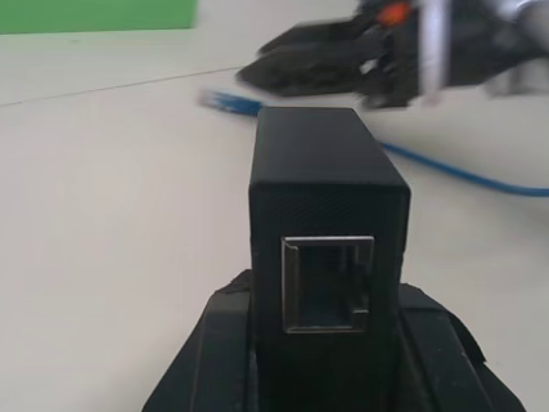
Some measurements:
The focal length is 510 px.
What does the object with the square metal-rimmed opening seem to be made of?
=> Black plastic with a metal rim
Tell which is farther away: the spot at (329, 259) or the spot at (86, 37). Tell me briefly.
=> The spot at (86, 37), I'd say.
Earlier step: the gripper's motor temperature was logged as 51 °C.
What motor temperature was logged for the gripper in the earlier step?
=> The logged motor temperature was 51 °C.
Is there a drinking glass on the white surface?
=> No, there is no drinking glass in view.
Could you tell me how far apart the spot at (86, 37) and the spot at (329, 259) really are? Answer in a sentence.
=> That's roughly 14.1 inches.
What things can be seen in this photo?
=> A black gripper-like part with a metal-rimmed opening, a blue cable, a blurry black robot gripper and a green rectangle on a white surface.
